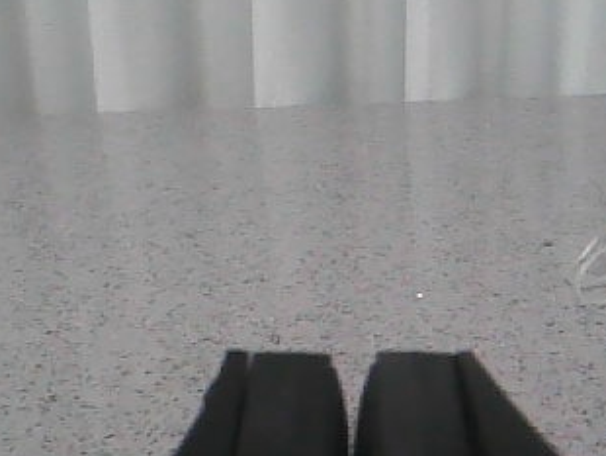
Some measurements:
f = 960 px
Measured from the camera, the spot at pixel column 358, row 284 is 43.4 centimeters away.
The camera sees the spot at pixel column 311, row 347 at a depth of 37.9 centimeters.
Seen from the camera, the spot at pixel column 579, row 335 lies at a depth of 37.2 centimeters.
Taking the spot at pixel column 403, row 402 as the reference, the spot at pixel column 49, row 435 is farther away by 22.7 centimeters.
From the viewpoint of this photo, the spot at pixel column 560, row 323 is 38.4 centimeters away.
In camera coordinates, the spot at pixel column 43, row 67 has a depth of 81.1 centimeters.
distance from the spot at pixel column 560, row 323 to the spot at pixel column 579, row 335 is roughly 1.3 centimeters
